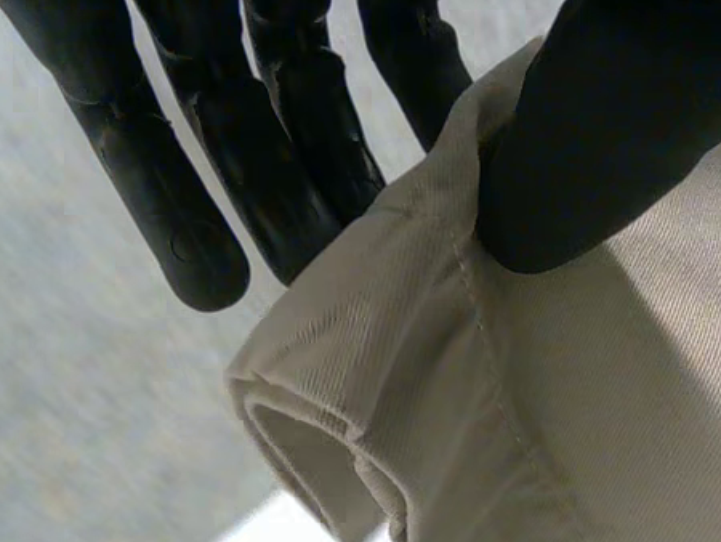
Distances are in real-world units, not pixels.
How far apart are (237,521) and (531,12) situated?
78.8 centimetres

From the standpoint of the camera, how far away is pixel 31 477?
65.2 centimetres

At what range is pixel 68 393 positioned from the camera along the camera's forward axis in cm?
66.7

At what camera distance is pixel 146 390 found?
0.698 meters

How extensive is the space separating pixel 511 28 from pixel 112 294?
63.7 cm

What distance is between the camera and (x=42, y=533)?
2.149 ft

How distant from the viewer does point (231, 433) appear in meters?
0.733

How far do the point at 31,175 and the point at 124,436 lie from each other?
11.56 inches

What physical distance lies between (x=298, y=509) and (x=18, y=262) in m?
0.395

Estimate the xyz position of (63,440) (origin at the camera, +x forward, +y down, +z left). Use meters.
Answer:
(0.664, 0.180, 0.316)

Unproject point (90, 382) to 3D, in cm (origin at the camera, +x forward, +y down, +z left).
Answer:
(67.6, 12.0, 29.0)

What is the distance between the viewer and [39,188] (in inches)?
25.97

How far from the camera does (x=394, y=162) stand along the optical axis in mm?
818

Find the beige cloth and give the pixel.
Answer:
(579, 436)

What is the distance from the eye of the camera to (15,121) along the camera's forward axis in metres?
0.652
